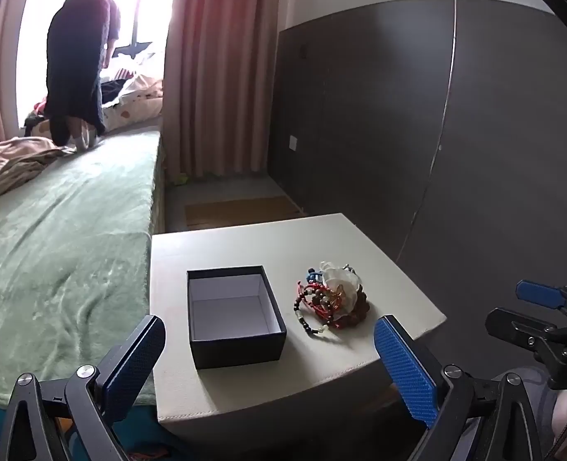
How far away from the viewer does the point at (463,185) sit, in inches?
Somewhere near 24 inches.
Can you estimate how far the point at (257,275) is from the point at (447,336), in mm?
About 726 millimetres, straight-line.
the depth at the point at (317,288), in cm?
I'd say 36 centimetres.
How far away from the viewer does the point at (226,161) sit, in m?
It's roughly 1.81 metres from the lens.
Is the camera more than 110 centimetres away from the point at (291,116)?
Yep
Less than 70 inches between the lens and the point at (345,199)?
Yep
